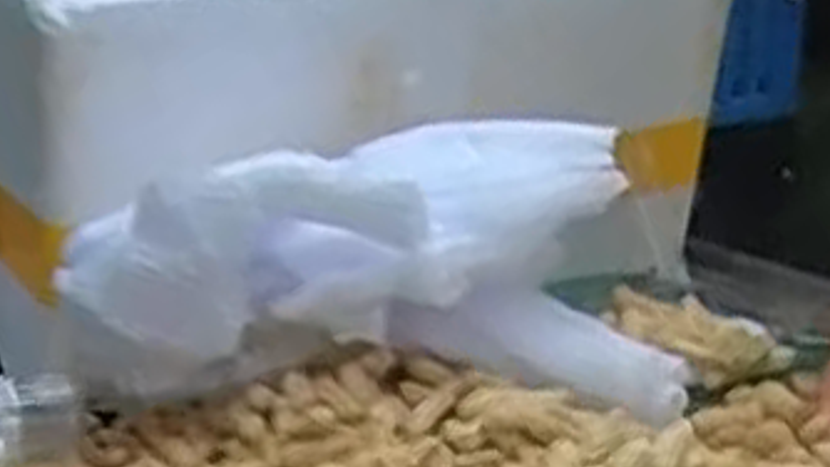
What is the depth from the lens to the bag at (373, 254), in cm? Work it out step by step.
Edge pixels: (63, 343), (686, 367)
True size across the line of sight ≈ 37.3 cm
Size in the image = sqrt((686 - 63)^2 + (367 - 343)^2) = 623 px
Focal length ≈ 1560 px
Distance = focal length * true size / size in the image = 1560 * 37.3 / 623 = 93.4 cm
